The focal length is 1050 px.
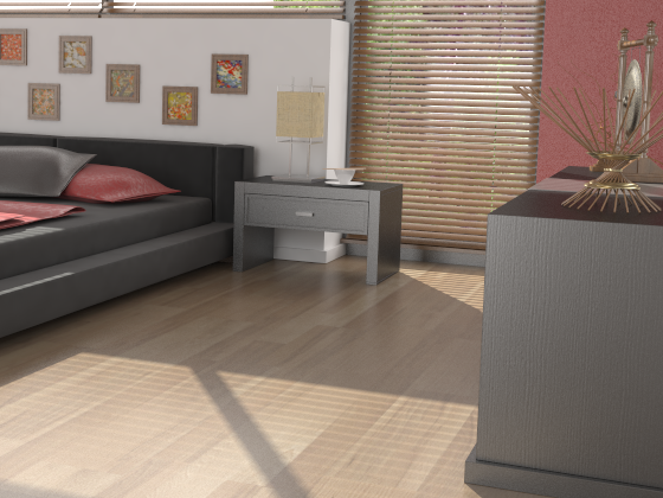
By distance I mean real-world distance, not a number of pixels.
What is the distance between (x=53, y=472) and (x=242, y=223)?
8.55 ft

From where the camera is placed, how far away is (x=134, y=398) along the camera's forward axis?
291 cm

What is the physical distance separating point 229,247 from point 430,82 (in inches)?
51.2

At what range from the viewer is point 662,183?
3286 mm

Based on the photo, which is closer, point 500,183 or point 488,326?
point 488,326

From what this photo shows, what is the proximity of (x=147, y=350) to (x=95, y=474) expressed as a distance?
1101mm

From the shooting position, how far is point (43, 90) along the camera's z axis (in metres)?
5.62

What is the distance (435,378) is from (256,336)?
73 centimetres

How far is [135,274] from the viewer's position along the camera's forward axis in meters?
4.11

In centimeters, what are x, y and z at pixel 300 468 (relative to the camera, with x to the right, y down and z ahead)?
(-7, 50, 244)

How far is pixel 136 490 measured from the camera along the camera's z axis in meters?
2.27

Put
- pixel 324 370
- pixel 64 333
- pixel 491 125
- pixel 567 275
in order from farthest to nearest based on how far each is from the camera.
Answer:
1. pixel 491 125
2. pixel 64 333
3. pixel 324 370
4. pixel 567 275

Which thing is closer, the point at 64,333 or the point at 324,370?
the point at 324,370

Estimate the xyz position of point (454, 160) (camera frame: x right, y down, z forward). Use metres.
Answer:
(0.61, -0.44, 5.25)

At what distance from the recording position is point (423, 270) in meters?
5.12

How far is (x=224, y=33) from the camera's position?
524 cm

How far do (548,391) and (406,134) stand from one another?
123 inches

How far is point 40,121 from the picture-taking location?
565 centimetres

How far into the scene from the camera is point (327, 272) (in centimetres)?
499

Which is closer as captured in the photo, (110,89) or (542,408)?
(542,408)

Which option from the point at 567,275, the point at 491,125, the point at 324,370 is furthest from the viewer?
the point at 491,125

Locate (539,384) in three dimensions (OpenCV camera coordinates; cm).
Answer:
(45, 29, 234)

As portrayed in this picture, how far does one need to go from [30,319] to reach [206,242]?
138 cm
